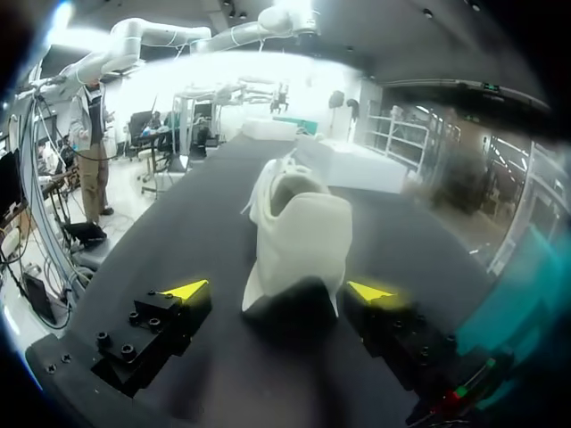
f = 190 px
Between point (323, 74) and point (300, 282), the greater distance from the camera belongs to point (323, 74).
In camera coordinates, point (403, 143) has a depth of 309.6 cm.
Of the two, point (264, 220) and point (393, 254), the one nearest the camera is point (264, 220).
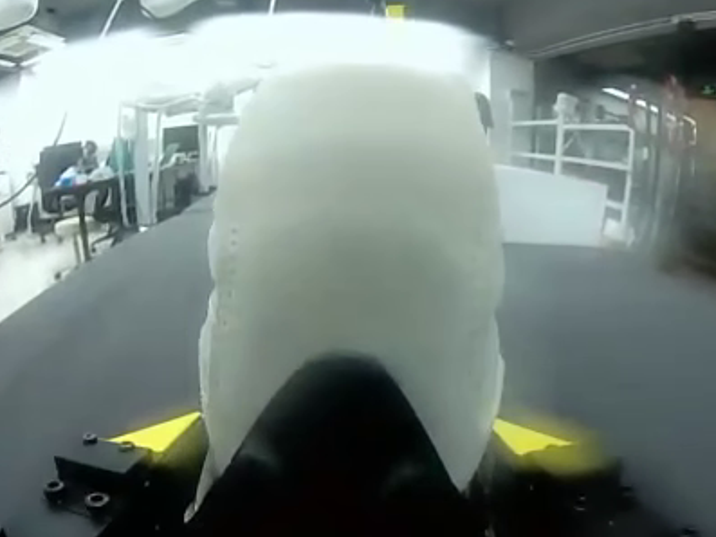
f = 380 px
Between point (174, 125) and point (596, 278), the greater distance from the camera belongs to point (174, 125).
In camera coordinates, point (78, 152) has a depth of 350.6 cm.
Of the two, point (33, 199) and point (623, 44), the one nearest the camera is point (623, 44).
